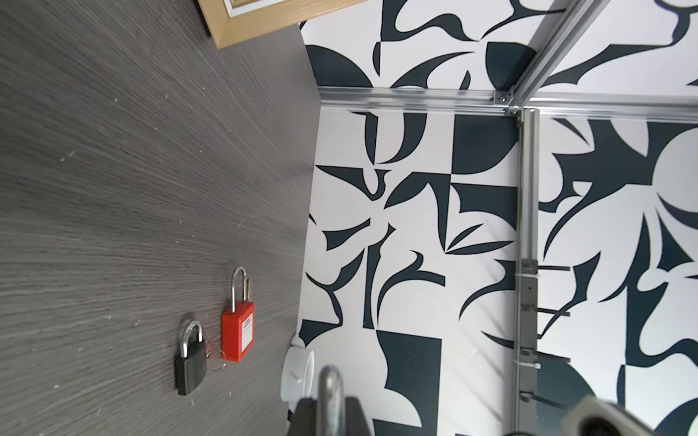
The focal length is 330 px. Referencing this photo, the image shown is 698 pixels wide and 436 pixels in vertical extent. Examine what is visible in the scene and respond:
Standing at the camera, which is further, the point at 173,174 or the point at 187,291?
the point at 187,291

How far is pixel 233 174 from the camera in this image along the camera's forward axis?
0.324 m

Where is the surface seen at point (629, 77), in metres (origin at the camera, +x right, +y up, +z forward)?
(0.512, 0.241, 0.660)

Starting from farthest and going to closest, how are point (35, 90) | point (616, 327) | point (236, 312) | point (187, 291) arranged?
point (616, 327) → point (236, 312) → point (187, 291) → point (35, 90)

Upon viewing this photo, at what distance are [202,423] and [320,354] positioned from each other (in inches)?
16.68

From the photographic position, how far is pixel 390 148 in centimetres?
76.4

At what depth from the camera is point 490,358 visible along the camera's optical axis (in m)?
0.677

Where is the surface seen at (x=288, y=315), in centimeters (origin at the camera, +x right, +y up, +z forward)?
(-10.9, -16.1, 57.8)

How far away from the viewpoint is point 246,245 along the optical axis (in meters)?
0.373

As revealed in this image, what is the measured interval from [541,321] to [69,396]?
743 millimetres

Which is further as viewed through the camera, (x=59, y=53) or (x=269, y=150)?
(x=269, y=150)

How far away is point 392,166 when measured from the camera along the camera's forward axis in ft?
2.483

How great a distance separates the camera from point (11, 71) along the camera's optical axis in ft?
0.404

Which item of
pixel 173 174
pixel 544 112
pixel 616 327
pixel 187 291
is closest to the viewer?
pixel 173 174

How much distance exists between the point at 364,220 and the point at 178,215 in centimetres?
52.8

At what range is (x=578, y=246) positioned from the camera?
69.8cm

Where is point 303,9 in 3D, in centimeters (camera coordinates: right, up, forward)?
(-3.7, 15.4, 26.5)

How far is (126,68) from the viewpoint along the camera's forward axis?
18.1 cm

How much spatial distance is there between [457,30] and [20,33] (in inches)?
23.66

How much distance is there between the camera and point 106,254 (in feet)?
0.570

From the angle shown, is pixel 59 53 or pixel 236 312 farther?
pixel 236 312

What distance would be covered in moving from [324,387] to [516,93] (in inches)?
29.89

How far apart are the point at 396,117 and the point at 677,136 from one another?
55.6 centimetres
